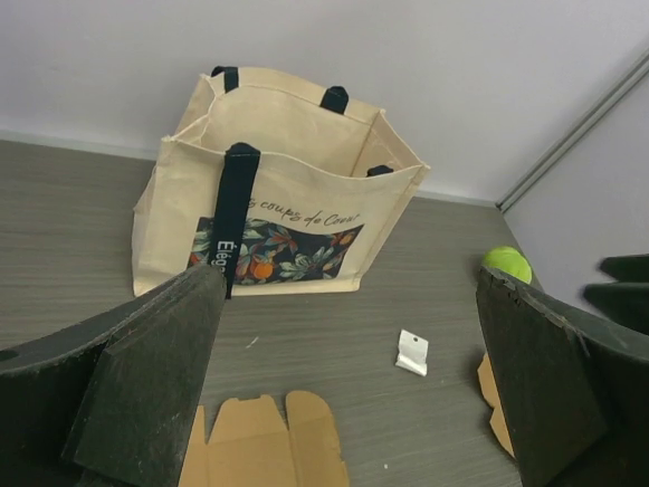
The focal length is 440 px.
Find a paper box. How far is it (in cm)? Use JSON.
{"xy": [251, 450], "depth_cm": 51.3}
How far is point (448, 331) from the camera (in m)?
0.77
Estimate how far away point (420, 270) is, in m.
0.83
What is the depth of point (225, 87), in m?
0.56
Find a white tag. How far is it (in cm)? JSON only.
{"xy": [413, 346], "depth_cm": 70.9}
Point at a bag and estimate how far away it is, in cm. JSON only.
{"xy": [284, 180], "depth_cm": 49.0}
